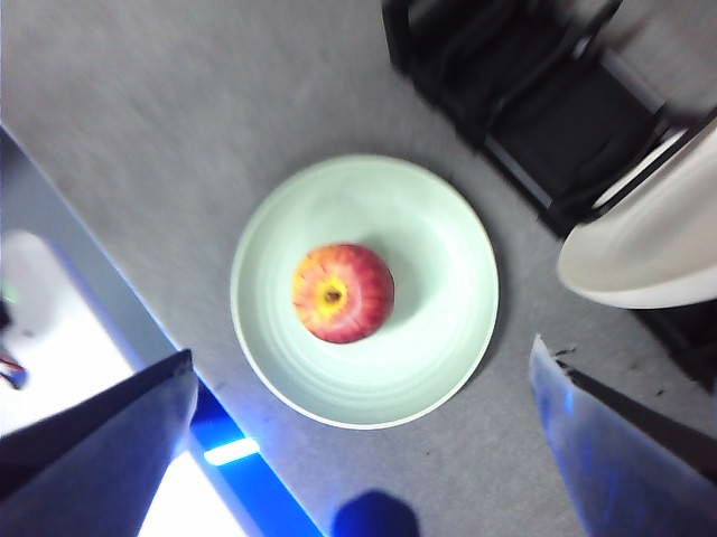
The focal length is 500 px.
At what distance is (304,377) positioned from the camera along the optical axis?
384mm

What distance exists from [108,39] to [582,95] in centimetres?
40.2

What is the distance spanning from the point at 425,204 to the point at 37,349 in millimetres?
341

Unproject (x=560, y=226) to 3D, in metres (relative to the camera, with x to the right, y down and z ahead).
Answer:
(0.138, -0.029, 0.363)

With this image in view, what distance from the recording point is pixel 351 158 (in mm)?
387

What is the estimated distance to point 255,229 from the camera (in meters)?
0.391

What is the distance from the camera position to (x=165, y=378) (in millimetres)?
88

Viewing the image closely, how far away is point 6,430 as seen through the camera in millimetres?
419

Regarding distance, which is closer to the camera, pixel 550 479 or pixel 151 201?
pixel 550 479

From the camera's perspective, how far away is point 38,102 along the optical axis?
45.1 cm

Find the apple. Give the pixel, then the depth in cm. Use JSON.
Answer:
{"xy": [342, 294], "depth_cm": 33.3}

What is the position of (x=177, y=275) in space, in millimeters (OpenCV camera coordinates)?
(-157, 7, 418)

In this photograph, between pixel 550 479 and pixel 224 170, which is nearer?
pixel 550 479

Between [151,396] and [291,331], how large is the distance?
31.2 cm

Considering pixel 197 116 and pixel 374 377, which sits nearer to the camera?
pixel 374 377

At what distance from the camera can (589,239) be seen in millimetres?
322

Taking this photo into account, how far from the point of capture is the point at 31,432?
0.209ft

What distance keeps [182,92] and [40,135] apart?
13.5 cm
